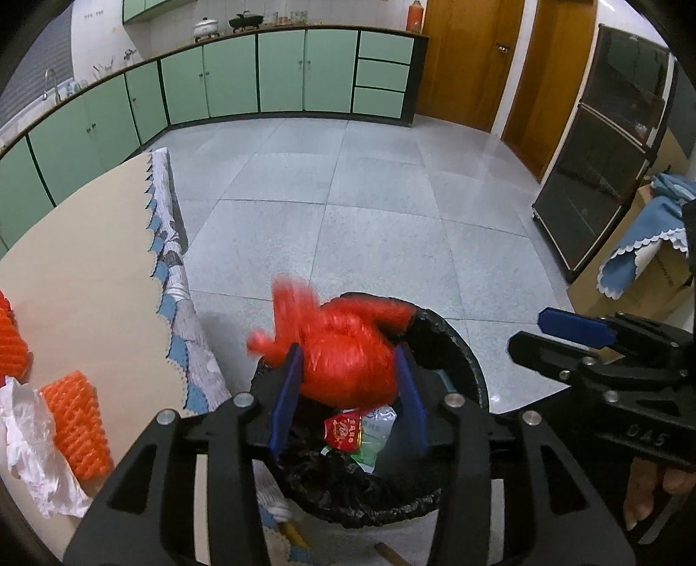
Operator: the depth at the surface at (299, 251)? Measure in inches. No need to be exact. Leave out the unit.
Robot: 36
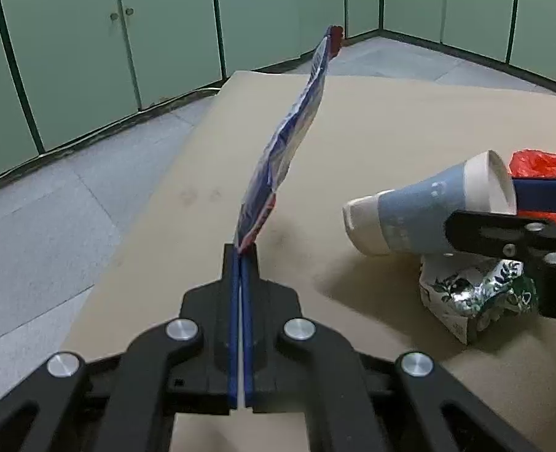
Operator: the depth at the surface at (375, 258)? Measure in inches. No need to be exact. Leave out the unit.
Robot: 9
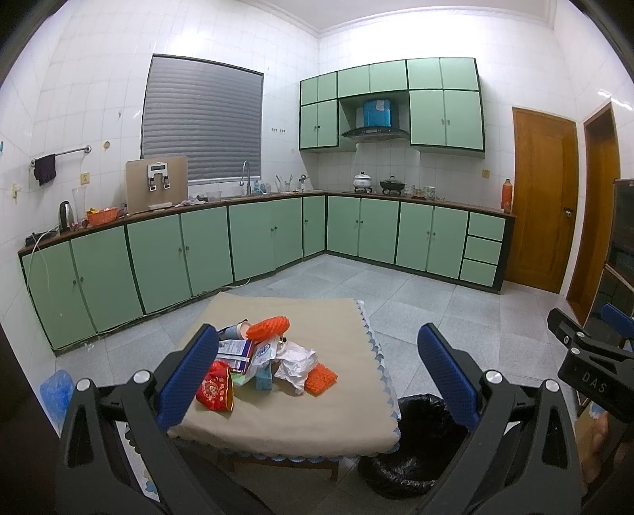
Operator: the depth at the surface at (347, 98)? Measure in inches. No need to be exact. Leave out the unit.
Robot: 100
